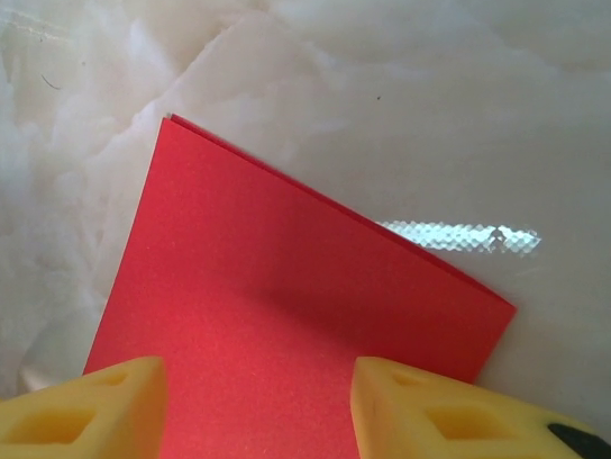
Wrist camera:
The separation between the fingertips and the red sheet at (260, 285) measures 2 cm.
